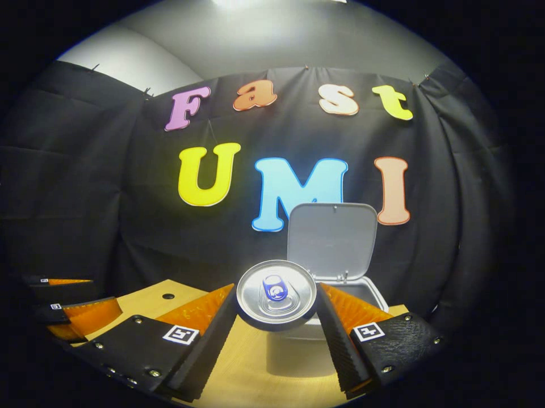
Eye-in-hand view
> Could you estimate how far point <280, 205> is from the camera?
Approximately 25.0 inches
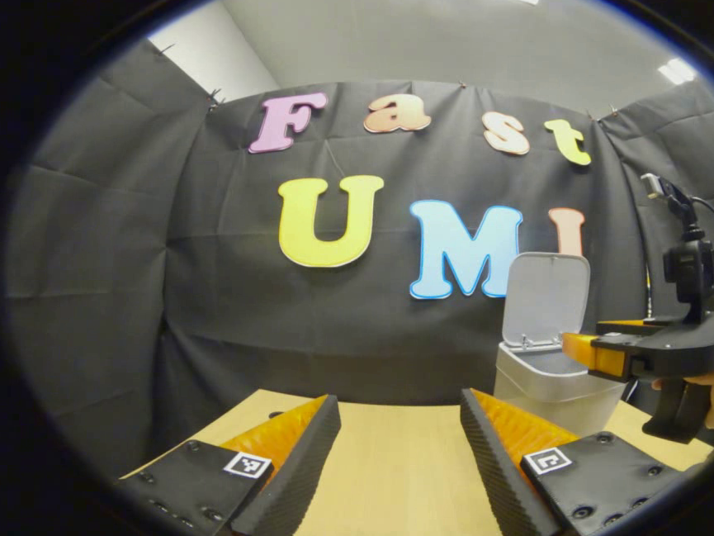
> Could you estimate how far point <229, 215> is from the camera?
Approximately 34.2 inches
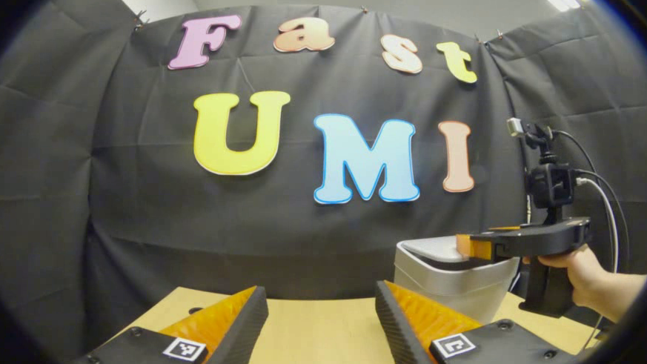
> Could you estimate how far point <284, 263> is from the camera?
Approximately 29.6 inches
